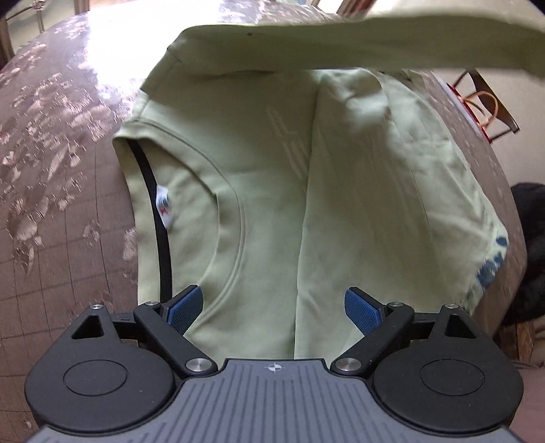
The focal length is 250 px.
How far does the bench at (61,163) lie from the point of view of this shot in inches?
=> 7.3 inches
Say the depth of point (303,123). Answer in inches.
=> 11.1 inches
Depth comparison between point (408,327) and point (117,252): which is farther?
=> point (117,252)
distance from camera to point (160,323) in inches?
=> 3.2 inches
